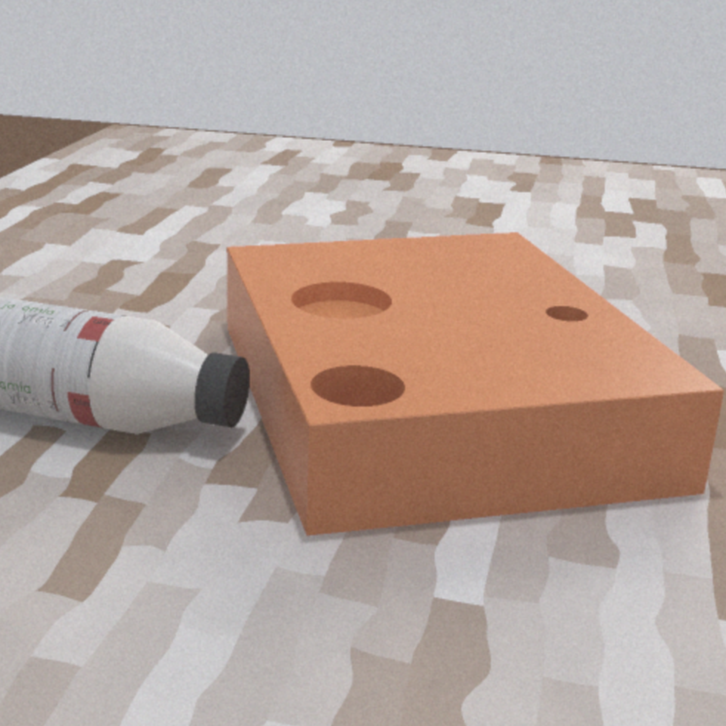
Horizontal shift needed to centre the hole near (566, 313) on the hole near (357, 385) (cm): 12.4
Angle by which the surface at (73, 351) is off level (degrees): 48
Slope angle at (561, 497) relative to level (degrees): 90
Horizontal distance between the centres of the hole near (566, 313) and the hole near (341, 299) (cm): 10.1
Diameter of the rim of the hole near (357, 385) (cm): 3.6
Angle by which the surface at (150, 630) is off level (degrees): 0
